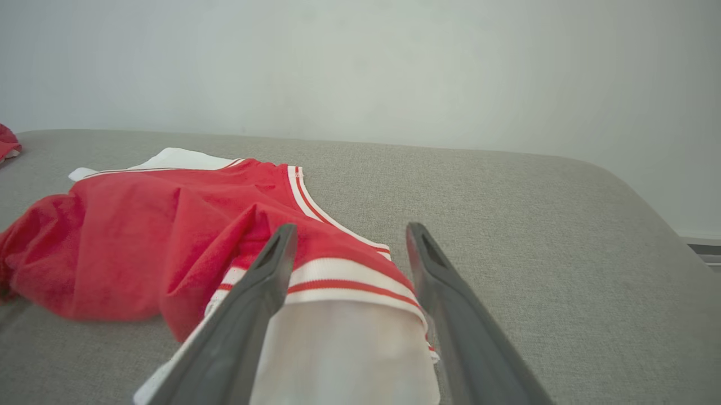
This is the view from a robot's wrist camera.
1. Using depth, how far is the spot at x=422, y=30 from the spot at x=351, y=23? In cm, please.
Approx. 11.7 centimetres.
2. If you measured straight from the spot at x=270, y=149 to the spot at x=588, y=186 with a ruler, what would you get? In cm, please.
Approx. 40.7 centimetres.
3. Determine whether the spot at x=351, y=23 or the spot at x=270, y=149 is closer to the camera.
The spot at x=270, y=149.
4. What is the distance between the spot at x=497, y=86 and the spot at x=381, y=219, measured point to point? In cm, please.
Approx. 38.9 centimetres.
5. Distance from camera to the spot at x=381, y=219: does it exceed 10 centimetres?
Yes.
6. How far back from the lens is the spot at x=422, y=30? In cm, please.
Approx. 44.6 centimetres.
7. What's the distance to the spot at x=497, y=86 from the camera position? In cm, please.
Approx. 48.6 centimetres.
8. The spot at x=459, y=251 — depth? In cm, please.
Approx. 23.4 centimetres.
